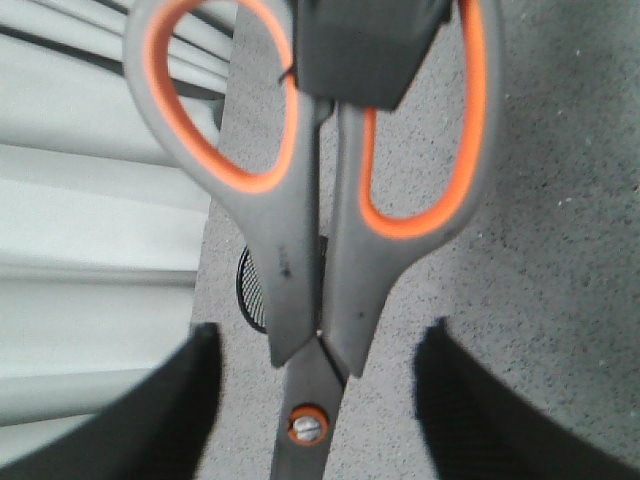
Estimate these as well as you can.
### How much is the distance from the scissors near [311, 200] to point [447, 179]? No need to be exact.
0.33 meters

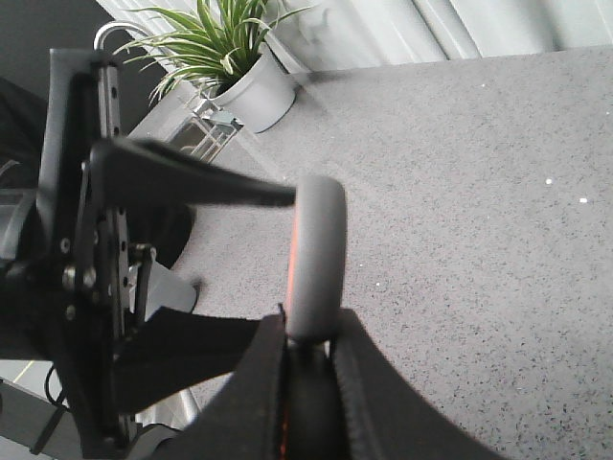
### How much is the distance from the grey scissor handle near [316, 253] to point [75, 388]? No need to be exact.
0.15 meters

